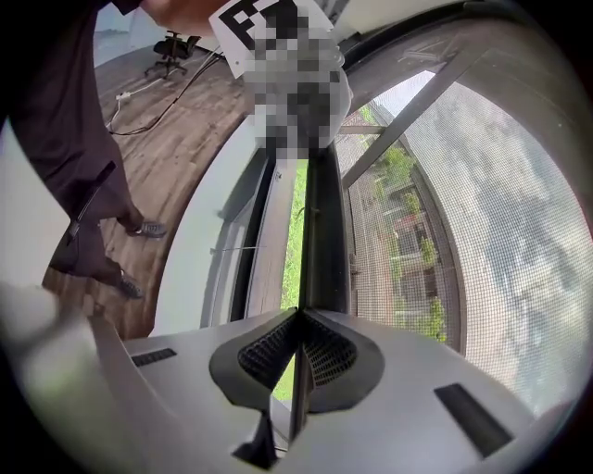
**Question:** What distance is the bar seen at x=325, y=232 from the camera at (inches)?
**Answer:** 5.0 inches.

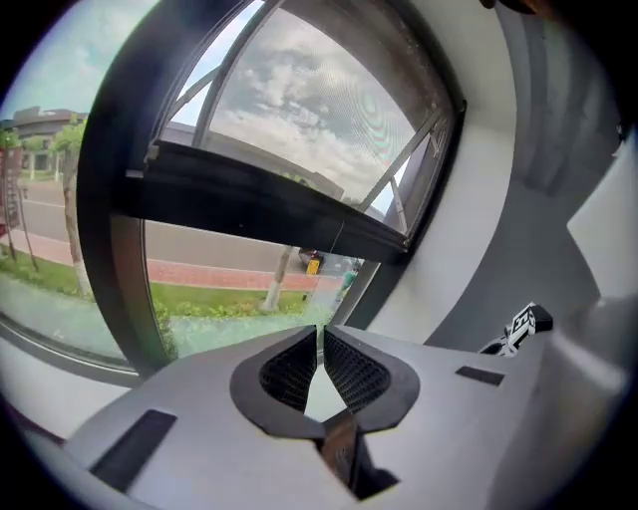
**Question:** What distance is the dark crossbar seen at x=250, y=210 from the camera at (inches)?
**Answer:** 10.4 inches.

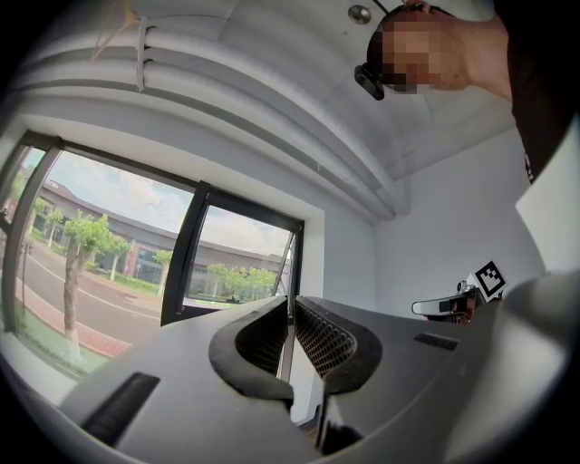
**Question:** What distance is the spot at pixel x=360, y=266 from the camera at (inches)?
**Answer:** 47.4 inches.

